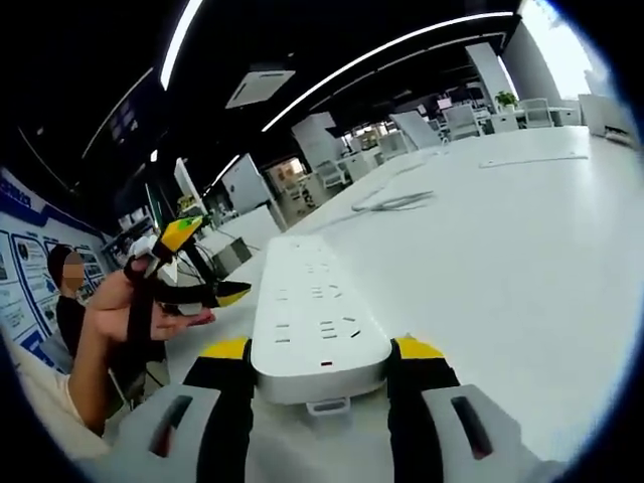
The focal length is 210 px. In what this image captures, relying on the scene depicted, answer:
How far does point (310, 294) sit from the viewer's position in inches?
5.64

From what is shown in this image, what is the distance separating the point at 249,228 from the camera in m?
1.834

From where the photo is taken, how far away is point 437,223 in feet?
0.752

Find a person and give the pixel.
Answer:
(65, 302)

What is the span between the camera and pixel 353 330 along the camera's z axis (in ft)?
0.344

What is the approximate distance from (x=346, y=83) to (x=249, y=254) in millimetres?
5024

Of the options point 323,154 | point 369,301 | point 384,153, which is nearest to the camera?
point 369,301

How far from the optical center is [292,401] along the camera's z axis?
0.258ft

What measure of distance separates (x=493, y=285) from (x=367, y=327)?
9.8 centimetres

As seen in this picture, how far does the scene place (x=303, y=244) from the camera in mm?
249

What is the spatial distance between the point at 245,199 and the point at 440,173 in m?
2.493

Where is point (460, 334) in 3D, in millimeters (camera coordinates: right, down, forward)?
(82, 53, 97)

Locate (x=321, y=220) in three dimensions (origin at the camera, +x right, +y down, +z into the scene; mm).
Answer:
(0, -54, 474)

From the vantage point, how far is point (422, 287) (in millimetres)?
152

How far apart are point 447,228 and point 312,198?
4338 mm

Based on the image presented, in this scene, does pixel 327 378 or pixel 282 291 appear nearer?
pixel 327 378

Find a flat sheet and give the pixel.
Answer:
(533,158)

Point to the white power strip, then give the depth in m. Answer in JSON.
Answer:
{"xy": [319, 322], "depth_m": 0.112}

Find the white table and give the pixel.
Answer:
(524, 262)

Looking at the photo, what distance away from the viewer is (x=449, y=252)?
0.562 feet

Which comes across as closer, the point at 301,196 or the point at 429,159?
the point at 429,159
